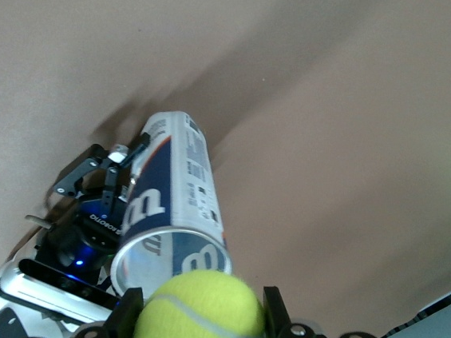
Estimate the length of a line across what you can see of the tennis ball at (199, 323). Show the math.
Physical size ≈ 5.5 cm
Opposite edges: (136, 323), (264, 323)
Apparent size = 264 - 136 = 128 px
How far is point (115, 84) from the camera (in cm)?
32.5
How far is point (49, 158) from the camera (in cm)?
36.0
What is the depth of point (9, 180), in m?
0.365
